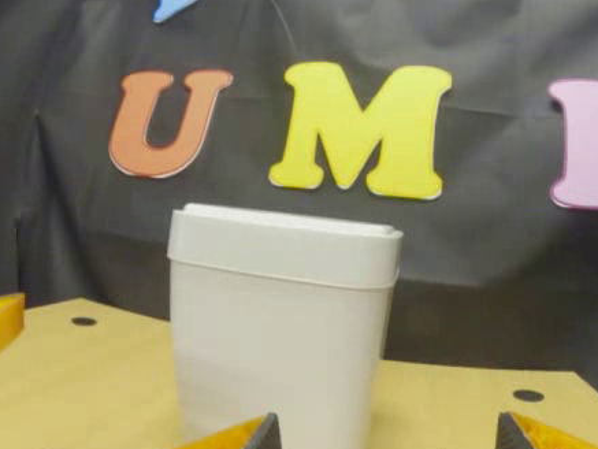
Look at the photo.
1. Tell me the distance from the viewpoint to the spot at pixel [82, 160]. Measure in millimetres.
The camera is 1040 millimetres from the spot at pixel [82, 160].
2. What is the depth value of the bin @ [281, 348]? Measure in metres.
Looks like 0.345 metres.
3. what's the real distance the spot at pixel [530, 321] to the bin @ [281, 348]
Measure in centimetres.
Around 60.5 centimetres.
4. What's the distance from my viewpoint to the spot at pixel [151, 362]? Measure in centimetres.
Approximately 68.6 centimetres.
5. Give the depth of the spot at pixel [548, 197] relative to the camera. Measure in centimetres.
72.4 centimetres from the camera.
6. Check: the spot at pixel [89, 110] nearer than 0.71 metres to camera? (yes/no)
No
